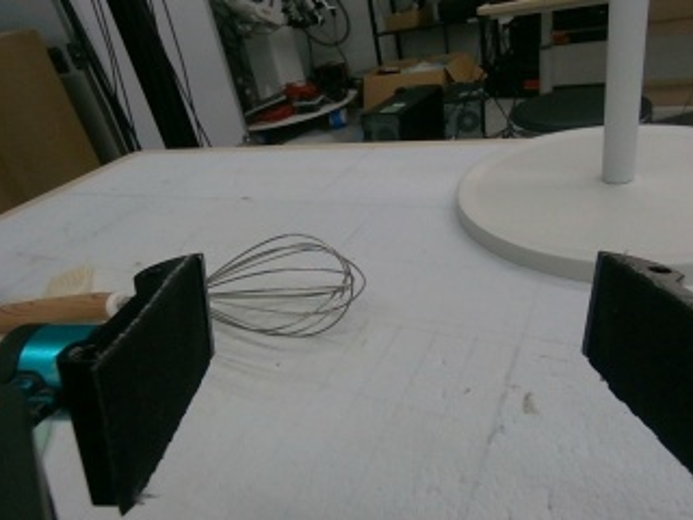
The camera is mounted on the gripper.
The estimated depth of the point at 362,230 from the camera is 13.3 inches.
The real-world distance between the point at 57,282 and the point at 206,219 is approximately 5.0 inches.
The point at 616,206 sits 10.8 inches from the camera.
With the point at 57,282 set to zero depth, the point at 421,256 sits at -2.6 inches.
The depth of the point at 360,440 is 7.4 inches.
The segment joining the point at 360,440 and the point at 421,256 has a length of 5.4 inches.
